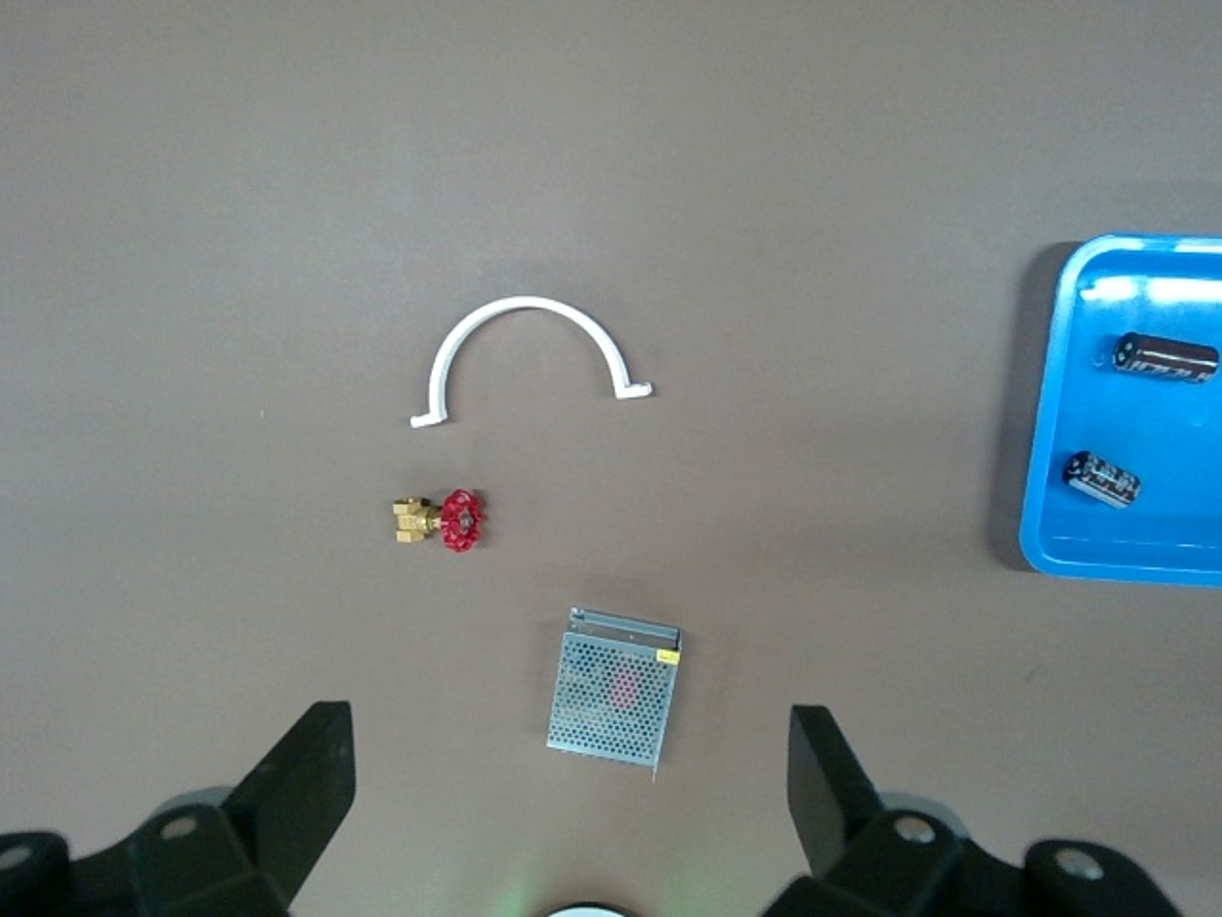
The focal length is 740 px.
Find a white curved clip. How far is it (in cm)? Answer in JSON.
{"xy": [625, 390], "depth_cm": 59.2}
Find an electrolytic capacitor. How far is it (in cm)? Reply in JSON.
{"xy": [1089, 472], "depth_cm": 57.1}
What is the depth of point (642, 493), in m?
0.631
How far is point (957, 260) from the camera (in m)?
0.575
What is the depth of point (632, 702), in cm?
63.2
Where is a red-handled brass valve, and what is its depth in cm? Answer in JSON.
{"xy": [461, 516], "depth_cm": 61.0}
